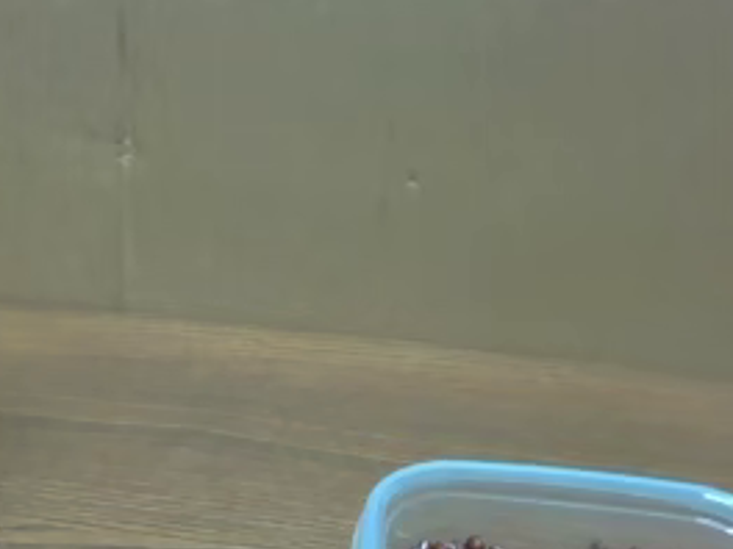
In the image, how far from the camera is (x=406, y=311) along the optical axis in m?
0.630

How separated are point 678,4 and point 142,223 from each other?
360 mm

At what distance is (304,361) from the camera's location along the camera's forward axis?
1.926 ft

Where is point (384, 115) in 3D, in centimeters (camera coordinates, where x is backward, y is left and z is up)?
(-58.8, -1.0, 10.0)

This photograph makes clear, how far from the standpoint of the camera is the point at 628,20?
0.568 m

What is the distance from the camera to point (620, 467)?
50.2 cm

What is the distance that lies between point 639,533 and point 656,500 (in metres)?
0.015

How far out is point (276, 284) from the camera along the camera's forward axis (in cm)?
62.6

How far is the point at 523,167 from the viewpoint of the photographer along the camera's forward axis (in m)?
0.598

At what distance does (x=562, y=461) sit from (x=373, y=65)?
266 mm

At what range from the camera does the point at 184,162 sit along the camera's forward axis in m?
0.600

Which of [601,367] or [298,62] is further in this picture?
[601,367]

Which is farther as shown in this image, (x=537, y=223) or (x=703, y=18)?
(x=537, y=223)

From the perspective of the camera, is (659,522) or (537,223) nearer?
(659,522)

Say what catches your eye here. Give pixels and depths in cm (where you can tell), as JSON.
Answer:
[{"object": "cardboard wall", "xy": [492, 79], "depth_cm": 58.0}, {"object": "clear plastic container", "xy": [603, 494]}]

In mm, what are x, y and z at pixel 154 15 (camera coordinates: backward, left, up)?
(-571, 135, 163)

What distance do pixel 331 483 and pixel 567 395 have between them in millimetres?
194

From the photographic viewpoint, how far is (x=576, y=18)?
568 millimetres
